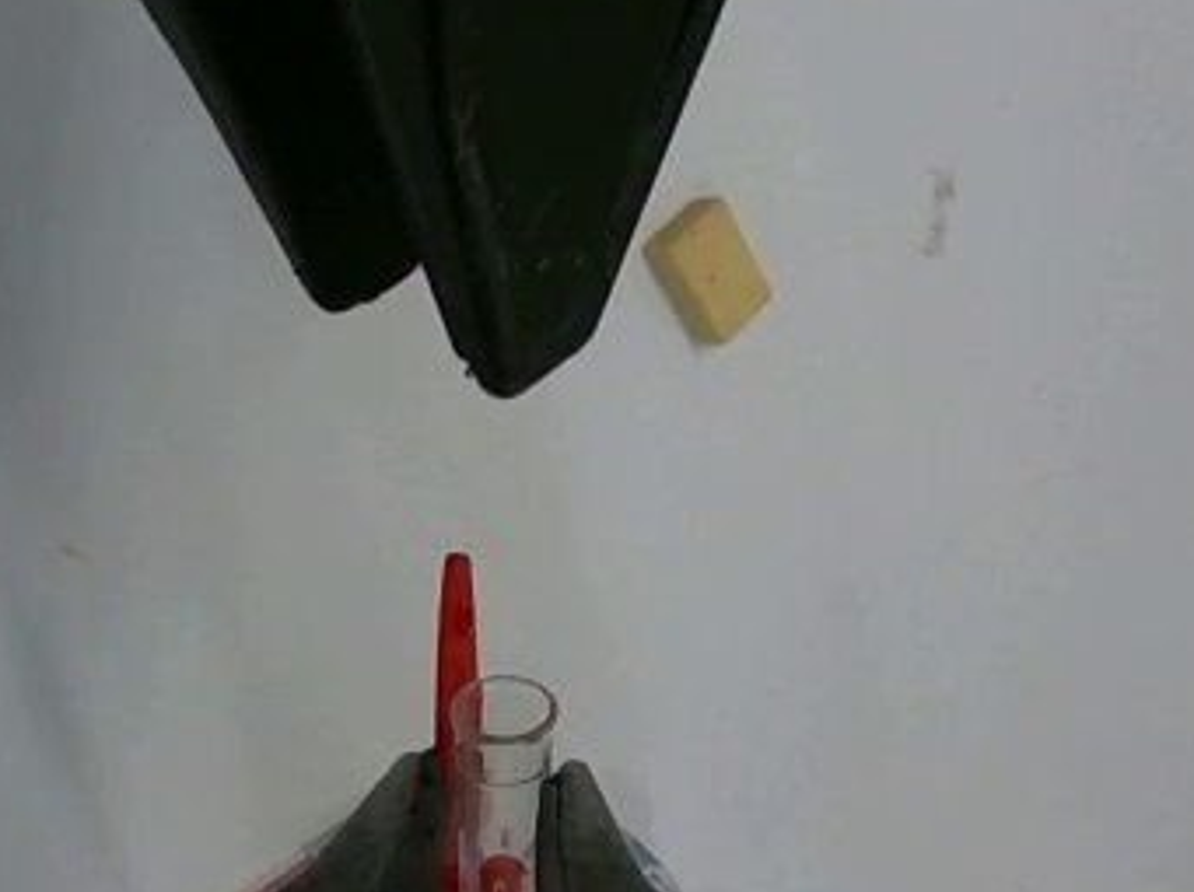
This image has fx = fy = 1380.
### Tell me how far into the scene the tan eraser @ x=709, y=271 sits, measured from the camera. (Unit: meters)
0.361

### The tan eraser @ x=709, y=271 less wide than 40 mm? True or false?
true

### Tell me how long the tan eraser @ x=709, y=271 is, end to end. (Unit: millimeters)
36

